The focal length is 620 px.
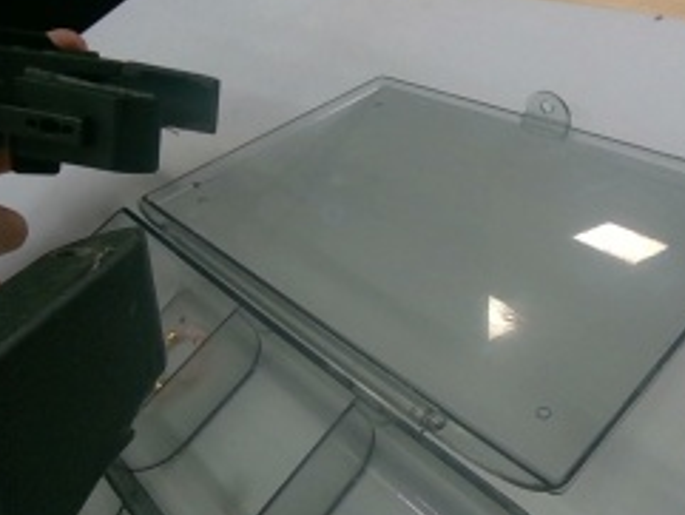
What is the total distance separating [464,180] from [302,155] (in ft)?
0.278

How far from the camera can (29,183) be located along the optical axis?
0.375 m

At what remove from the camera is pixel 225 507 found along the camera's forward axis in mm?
192

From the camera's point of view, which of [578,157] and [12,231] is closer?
[578,157]

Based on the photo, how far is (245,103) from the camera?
0.334m

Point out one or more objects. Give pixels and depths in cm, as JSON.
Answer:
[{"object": "lid", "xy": [459, 251], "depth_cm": 21.4}]

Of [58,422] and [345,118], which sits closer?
[58,422]

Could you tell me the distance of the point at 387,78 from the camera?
0.968 feet

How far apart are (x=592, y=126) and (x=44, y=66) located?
0.204m

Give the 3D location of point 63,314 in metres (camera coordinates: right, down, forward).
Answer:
(-0.031, 0.006, 0.074)

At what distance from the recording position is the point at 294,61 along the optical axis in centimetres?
34.1

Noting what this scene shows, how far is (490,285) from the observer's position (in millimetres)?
200

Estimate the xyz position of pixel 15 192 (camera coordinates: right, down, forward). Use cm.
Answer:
(-18.4, -3.7, 37.6)

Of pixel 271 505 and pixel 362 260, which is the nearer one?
pixel 271 505

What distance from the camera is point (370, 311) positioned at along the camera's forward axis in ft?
0.706

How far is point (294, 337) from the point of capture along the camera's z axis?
6.38 inches

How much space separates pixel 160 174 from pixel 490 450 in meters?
0.249

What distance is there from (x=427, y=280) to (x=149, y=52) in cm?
29.8
